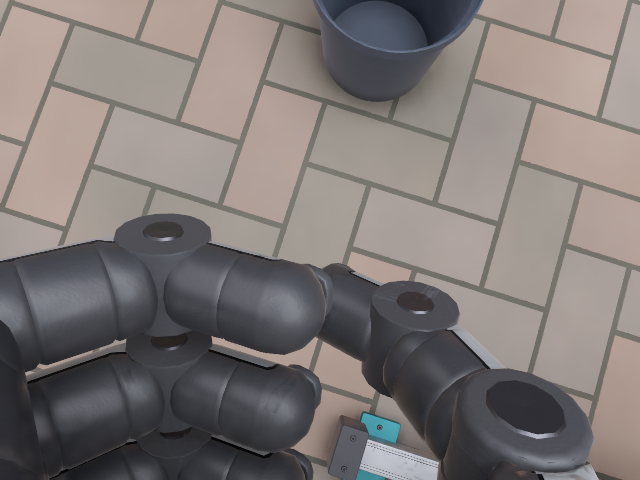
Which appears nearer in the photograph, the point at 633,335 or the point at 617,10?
the point at 633,335

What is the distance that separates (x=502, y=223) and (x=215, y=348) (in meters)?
0.78

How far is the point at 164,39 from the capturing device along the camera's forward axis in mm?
840

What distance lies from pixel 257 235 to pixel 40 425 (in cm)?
73.1

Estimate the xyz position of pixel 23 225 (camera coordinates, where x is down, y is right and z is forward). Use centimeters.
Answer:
(-2.2, -45.2, 80.7)

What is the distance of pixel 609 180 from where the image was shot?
32.64 inches

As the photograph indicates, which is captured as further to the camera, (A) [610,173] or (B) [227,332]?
(A) [610,173]

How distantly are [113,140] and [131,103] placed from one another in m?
0.07

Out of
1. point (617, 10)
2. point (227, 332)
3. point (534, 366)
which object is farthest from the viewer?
point (617, 10)

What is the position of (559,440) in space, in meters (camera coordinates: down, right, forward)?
(0.031, 0.037, 0.082)

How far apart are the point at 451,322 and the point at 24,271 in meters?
0.08

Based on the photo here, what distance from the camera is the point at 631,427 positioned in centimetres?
79.1

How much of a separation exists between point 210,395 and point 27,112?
2.890 ft

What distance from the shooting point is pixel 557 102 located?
841 millimetres

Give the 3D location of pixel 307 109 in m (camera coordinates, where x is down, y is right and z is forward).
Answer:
(-0.205, -0.020, 0.833)

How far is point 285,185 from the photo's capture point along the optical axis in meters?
0.82

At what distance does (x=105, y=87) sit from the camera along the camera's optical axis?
831mm

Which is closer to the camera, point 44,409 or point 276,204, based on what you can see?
point 44,409

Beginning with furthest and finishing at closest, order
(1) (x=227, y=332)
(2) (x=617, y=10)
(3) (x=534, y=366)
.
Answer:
(2) (x=617, y=10) → (3) (x=534, y=366) → (1) (x=227, y=332)

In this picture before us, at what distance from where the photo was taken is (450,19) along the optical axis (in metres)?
0.74

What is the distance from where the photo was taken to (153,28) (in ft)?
2.76

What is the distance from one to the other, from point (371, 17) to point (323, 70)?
11.7 cm

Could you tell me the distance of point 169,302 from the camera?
0.09 metres
